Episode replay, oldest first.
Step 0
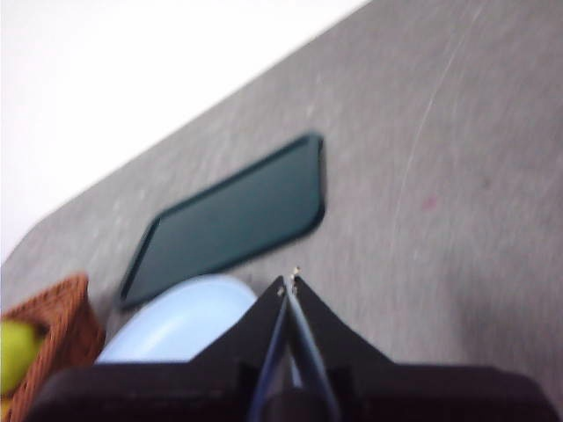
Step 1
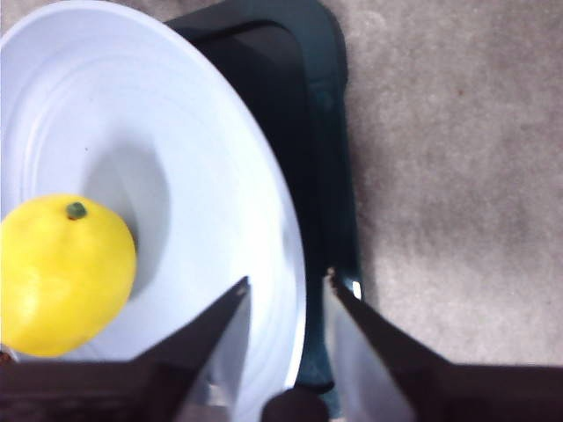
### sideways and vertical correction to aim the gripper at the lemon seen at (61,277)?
3.1 inches left, 0.0 inches up

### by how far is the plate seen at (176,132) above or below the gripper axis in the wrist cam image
1.8 inches up

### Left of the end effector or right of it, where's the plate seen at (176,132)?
left

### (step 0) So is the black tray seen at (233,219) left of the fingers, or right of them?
left

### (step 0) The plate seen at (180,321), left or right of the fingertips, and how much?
3.6 inches left

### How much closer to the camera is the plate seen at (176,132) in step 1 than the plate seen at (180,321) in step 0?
7.2 inches

